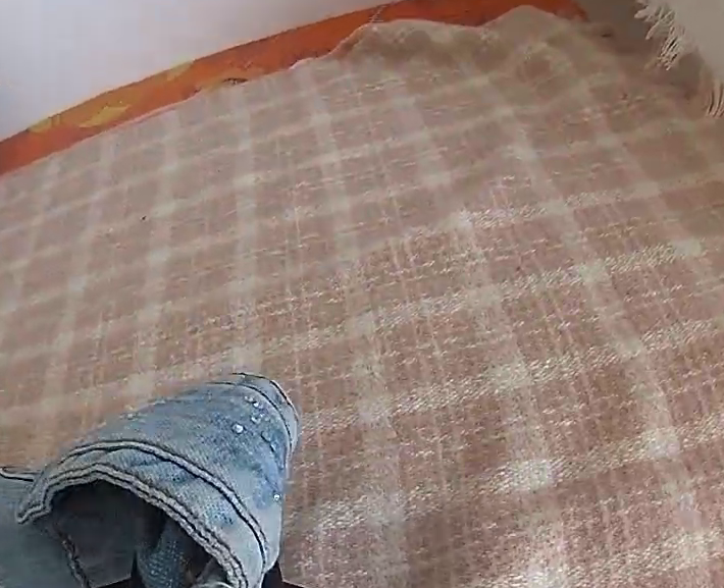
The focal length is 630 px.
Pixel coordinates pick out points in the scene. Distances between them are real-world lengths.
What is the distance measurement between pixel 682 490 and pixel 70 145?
17.53 inches

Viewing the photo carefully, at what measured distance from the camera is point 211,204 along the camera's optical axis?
0.326 meters

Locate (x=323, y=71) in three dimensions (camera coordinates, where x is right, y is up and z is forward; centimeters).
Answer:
(-1.9, 14.4, 39.5)

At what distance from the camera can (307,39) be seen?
0.454 metres

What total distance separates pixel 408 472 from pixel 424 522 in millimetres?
19

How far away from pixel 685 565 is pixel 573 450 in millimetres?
54

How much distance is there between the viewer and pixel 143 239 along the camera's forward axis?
0.318m

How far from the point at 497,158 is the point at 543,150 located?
0.079 ft

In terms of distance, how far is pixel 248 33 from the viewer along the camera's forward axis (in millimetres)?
471

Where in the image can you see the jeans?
(189, 479)

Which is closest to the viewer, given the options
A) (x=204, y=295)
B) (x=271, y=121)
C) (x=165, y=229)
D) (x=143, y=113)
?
(x=204, y=295)

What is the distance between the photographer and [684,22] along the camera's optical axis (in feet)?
0.962

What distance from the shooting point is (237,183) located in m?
0.332

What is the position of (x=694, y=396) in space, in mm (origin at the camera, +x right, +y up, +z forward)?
(120, -31, 198)

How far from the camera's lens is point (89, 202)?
0.359 m

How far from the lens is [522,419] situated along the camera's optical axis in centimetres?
20.7

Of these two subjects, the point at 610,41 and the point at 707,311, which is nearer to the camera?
the point at 707,311
